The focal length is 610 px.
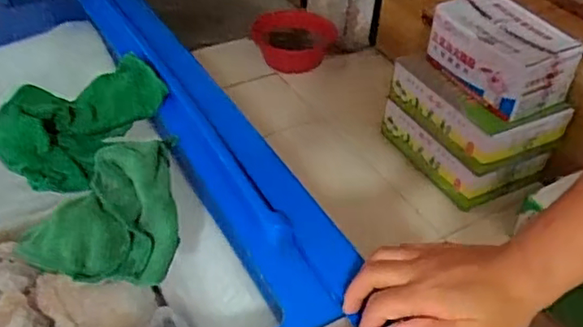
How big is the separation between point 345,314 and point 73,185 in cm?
28.1

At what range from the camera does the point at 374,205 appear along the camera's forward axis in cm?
159.9

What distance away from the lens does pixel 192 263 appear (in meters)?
0.683

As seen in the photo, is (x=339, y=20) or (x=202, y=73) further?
(x=339, y=20)

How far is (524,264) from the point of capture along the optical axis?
0.410m

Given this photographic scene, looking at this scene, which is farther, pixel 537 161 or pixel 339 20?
pixel 339 20

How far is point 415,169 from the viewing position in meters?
1.764

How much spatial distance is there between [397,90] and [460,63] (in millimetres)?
216

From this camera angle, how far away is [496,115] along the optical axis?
1.522 metres

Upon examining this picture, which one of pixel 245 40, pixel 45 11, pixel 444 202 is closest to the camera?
pixel 45 11

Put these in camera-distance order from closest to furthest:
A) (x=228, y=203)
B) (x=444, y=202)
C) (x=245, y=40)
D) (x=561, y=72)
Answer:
(x=228, y=203) → (x=561, y=72) → (x=444, y=202) → (x=245, y=40)

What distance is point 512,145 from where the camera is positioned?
4.906 feet

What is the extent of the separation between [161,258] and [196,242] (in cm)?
16.7

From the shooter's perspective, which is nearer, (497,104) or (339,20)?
(497,104)

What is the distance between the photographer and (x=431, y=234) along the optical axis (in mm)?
1582

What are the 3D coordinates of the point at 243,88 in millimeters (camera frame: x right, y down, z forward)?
(-172, -269, 2164)

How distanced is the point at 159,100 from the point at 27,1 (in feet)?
1.447

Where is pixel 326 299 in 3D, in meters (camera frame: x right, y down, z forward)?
(0.029, 0.113, 0.499)

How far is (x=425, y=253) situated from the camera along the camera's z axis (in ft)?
1.495

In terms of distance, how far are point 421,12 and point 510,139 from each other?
71.6 cm

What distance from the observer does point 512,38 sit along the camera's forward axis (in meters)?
1.463

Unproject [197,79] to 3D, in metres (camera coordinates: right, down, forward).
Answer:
(-0.111, -0.099, 0.720)

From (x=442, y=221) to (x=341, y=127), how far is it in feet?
1.813
